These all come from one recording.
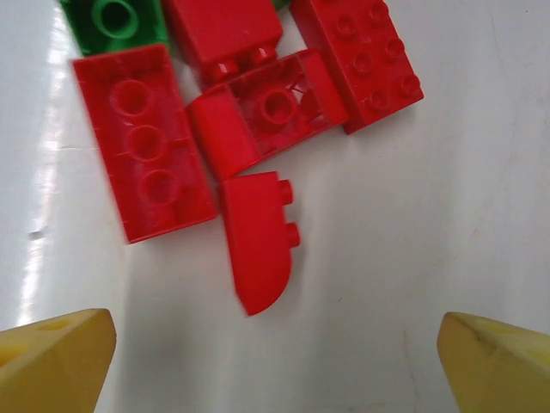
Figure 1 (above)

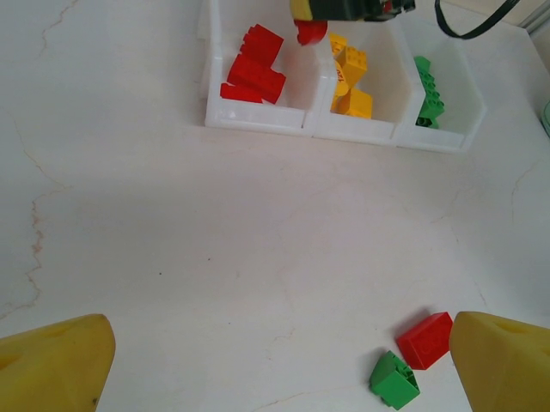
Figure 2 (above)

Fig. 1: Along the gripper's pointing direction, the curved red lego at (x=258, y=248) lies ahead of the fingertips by 1.1 in.
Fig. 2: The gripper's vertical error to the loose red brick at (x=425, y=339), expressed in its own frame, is 7.6 in down.
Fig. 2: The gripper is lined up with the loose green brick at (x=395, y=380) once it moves 4.2 in to the right and 7.9 in down.
